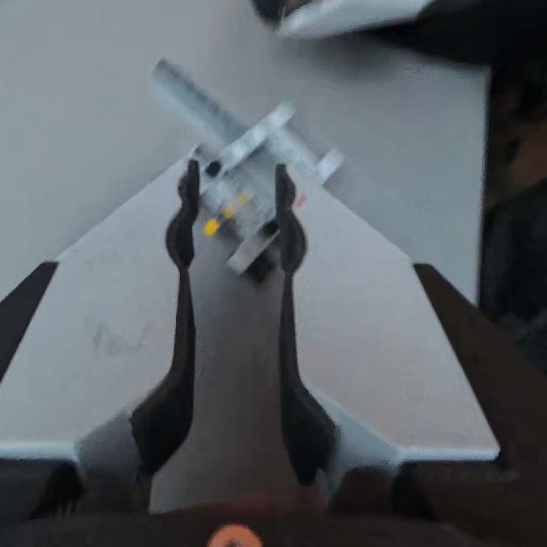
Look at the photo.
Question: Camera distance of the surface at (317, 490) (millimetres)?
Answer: About 183 mm.

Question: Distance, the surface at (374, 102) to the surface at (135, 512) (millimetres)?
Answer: About 283 mm.

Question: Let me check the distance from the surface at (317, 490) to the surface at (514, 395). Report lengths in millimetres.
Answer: About 123 mm.

